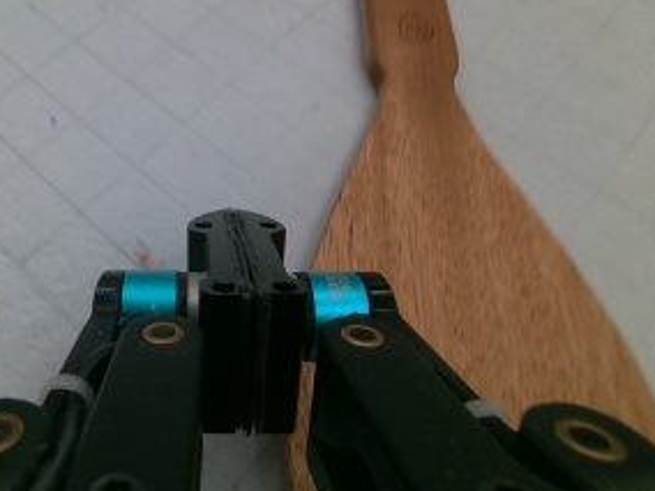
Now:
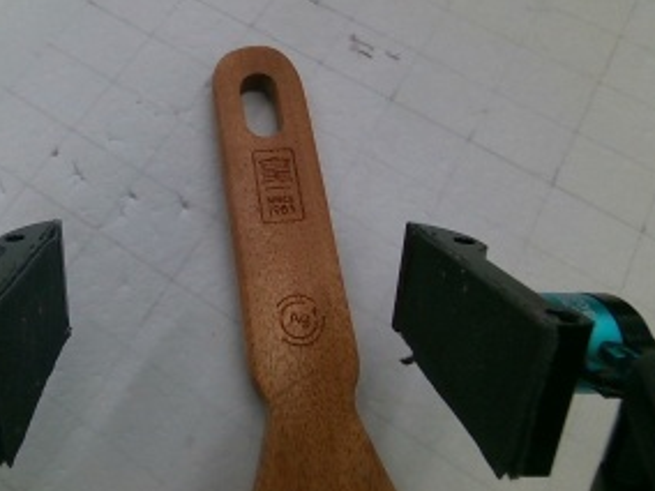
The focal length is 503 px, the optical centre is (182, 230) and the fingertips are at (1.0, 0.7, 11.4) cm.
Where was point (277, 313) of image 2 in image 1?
[396, 23]
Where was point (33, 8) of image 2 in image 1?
out of view
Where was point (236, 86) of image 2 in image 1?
out of view
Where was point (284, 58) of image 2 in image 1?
out of view
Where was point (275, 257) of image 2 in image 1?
out of view
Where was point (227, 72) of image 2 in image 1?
out of view
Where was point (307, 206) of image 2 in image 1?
out of view
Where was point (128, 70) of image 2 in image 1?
out of view
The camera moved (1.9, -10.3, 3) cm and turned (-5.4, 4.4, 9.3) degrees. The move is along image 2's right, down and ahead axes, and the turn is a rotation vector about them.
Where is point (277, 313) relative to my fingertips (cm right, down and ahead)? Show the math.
Same point in image 1: (396, 23)
Lens distortion: small
Corrected for the turn = (396, 23) rotated by (5.4, -4.4, -9.3) degrees = (320, -58)
Disparity in y = -58 − 313 = -371 px
Pixels from centre = -58 − 230 = -288 px
Depth = (focal length × move down − pixels from centre × move ahead) / disparity = (503 × (-10.3) − (-288) × 3) / (-371) = (-5180.9 − (-864)) / (-371) = -4316.9 / (-371) = 11.6 cm
Right of the camera = (x − centre x) × depth / focal length = (277 − 182) × 11.6 / 503 = 2.2 cm
Down from the camera = (y − centre y) × depth / focal length = (313 − 230) × 11.6 / 503 = 1.9 cm
Offset = (right, down, depth) − fingertips = (2.2, 1.9, 11.6) − (1.0, 0.7, 11.4) = (1.2, 1.2, 0.2) cm
If I closed now, would that point be between the fingertips? maybe
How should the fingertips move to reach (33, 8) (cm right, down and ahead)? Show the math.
Same point in image 1: out of view, so can't triangulate
Depth by eye ≈ 15.6 cm
Right of the camera = (x − centre x) × depth / focal length = (33 − 182) × 15.6 / 503 = -4.6 cm
Down from the camera = (y − centre y) × depth / focal length = (8 − 230) × 15.6 / 503 = -6.9 cm
Offset = (right, down, depth) − fingertips = (-4.6, -6.9, 15.6) − (1.0, 0.7, 11.4) = (-5.6, -7.6, 4.2) cm
If I closed now, would that point be between the fingertips? no
